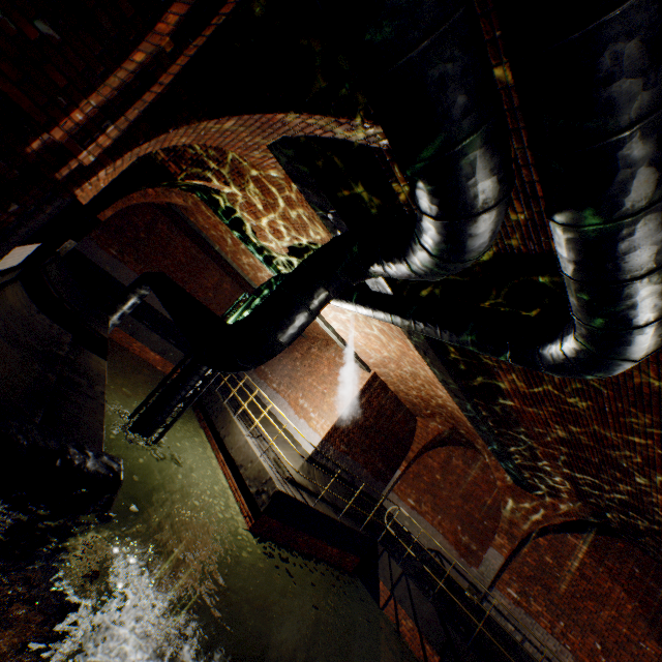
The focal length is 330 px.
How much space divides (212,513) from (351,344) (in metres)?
6.48

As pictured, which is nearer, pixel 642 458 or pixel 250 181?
pixel 642 458

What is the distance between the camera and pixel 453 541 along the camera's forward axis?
1184 centimetres

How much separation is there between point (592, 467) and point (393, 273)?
22.1 ft

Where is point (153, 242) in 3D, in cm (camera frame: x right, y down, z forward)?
(-867, -432, 1617)

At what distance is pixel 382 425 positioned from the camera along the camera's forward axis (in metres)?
13.3

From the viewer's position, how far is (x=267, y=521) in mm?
8422

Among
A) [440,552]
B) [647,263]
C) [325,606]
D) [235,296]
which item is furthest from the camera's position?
[235,296]

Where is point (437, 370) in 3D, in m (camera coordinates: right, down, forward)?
(2.20, 0.83, 6.86)

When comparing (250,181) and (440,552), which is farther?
(440,552)

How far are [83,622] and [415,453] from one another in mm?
13472

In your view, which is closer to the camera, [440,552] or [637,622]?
[637,622]

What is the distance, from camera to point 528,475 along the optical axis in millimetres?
9555

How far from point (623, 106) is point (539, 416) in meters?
6.12

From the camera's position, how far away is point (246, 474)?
9.38m

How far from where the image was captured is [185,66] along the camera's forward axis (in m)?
2.73

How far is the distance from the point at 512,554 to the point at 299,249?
458 inches

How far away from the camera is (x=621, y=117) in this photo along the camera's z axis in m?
1.52

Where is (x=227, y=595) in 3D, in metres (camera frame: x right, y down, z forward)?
(-2.61, 6.62, 8.30)

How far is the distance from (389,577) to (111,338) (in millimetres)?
14013

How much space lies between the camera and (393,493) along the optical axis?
14.2 m

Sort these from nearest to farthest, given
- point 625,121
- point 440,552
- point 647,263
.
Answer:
point 625,121, point 647,263, point 440,552

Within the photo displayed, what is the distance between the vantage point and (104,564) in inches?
358
